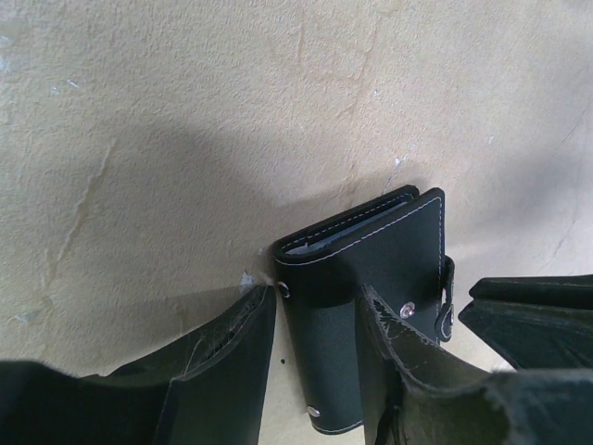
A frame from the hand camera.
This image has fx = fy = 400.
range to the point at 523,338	145 mm
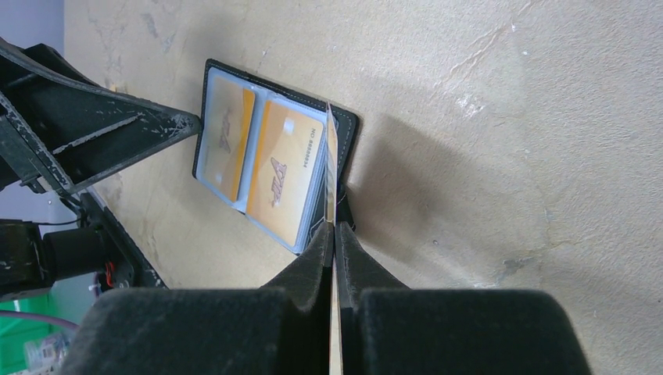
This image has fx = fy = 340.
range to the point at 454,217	167 mm
